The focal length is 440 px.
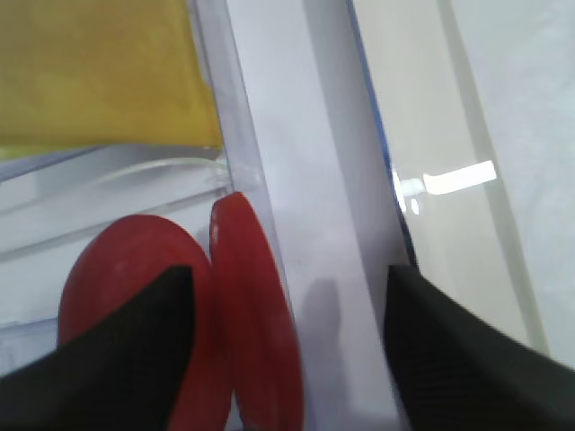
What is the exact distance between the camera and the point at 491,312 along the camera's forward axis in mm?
150

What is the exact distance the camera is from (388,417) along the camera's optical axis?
16.2 cm

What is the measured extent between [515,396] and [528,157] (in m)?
0.110

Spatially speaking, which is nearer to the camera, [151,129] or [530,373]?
[530,373]

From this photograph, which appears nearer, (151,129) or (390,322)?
(390,322)

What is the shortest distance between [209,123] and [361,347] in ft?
0.341

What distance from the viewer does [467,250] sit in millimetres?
153

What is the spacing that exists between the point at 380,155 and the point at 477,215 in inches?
1.58

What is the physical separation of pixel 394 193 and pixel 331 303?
0.049 m

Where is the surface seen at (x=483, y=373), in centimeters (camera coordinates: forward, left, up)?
(6.8, -3.0, -2.7)

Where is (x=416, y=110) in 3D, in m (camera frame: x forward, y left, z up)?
(0.162, -0.047, 0.031)

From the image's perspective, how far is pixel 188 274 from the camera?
0.113 meters

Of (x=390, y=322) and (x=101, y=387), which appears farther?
(x=390, y=322)

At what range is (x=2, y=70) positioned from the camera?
124 millimetres

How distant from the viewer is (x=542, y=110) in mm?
149

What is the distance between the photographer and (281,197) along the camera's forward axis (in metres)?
0.179

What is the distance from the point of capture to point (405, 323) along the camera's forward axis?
0.102 m
